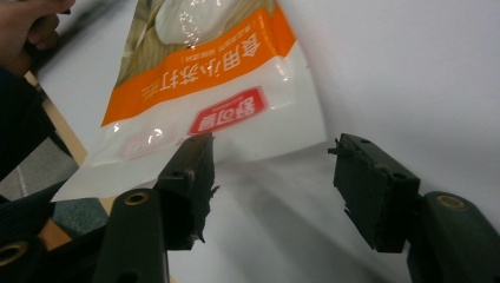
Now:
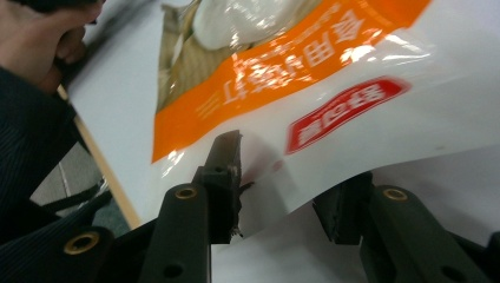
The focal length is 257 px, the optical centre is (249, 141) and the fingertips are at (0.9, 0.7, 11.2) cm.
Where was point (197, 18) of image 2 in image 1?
[159, 13]
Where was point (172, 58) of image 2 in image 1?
[137, 42]
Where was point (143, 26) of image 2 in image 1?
[116, 19]
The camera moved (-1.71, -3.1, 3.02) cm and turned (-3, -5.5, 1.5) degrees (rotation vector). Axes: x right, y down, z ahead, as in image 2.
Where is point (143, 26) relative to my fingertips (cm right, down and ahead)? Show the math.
Same point in image 1: (116, 19)
Lens distortion: small
Without the rotation = (116, 19) rotated by (3, 5.5, -1.5) degrees = (140, 11)
Shift in y = 11 - 26 = -15 px
Pixels from centre = 11 - 141 = -130 px
Depth = (focal length * move down - pixels from centre * move ahead) / shift = (257 * (-3.1) - (-130) * 3.02) / (-15) = (-796.7 - (-392.6)) / (-15) = -404.1 / (-15) = 26.9 cm
Right of the camera = (x - centre x) * depth / focal length = (143 - 249) * 26.9 / 257 = -11.1 cm
Down from the camera = (y - centre y) * depth / focal length = (26 - 141) * 26.9 / 257 = -12.0 cm
From the fingertips = (right, down, depth) - fingertips = (-11.1, -12.0, 26.9) - (0.9, 0.7, 11.2) = (-12.0, -12.7, 15.7) cm
If I closed now, would that point be between the fingertips? no
